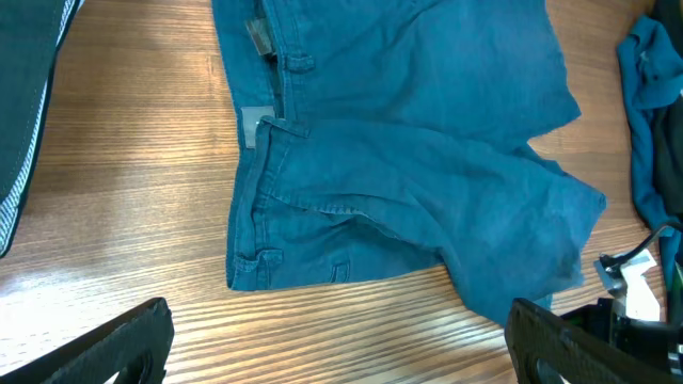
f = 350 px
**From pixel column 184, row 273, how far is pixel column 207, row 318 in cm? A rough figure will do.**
4cm

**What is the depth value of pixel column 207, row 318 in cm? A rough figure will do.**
29cm

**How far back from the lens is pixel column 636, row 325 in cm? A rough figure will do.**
32cm

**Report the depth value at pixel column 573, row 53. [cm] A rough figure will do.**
53cm

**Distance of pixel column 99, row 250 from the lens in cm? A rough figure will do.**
27cm

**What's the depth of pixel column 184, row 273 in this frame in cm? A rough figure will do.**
29cm

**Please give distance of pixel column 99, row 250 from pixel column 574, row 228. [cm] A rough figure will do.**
50cm

